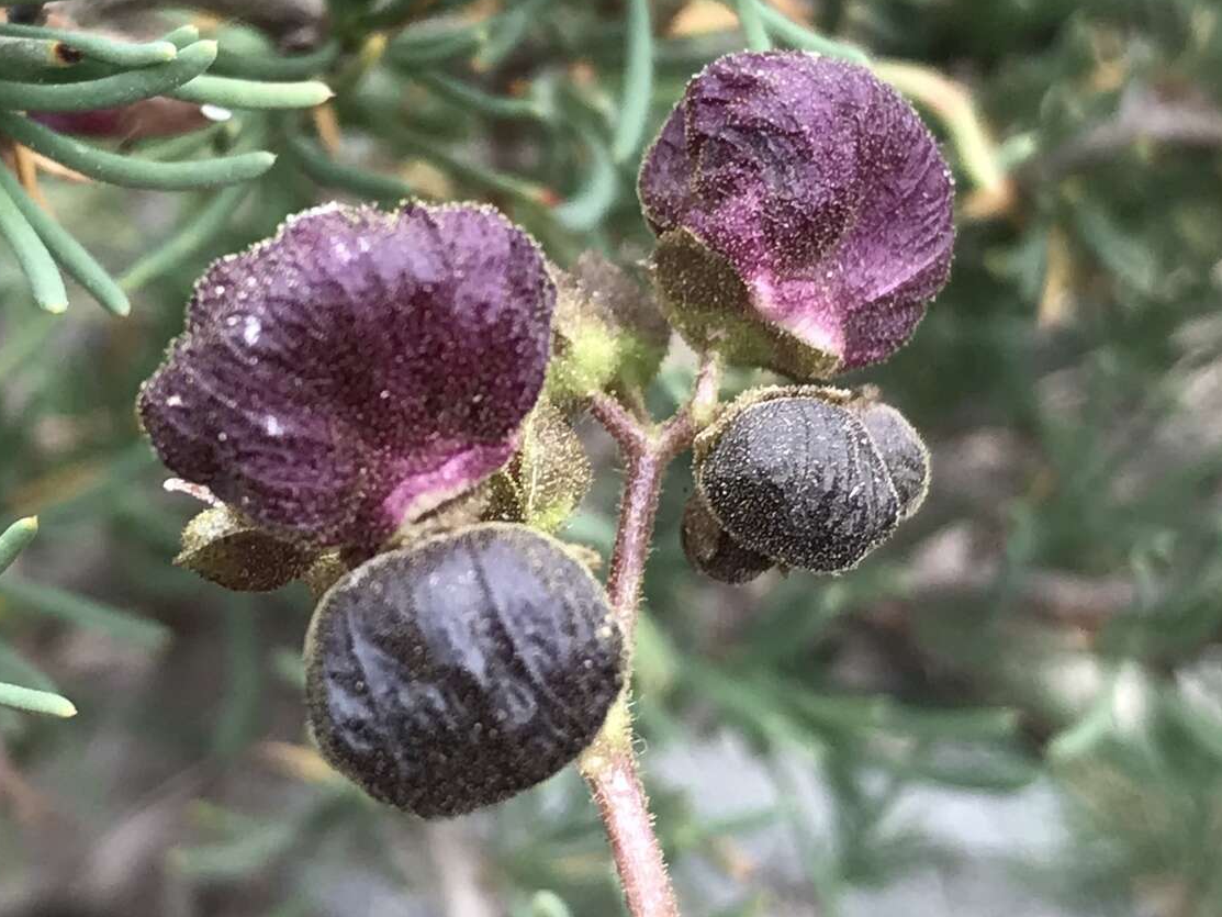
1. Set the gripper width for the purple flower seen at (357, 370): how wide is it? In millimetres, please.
15 millimetres
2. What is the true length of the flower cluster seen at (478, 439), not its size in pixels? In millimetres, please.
28 millimetres
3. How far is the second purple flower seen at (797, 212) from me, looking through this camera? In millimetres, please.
86 millimetres
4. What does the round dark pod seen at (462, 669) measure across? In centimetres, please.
1.1 centimetres
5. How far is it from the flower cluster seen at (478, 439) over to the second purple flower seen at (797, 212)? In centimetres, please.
1.5 centimetres
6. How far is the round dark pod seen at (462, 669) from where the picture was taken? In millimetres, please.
77 millimetres
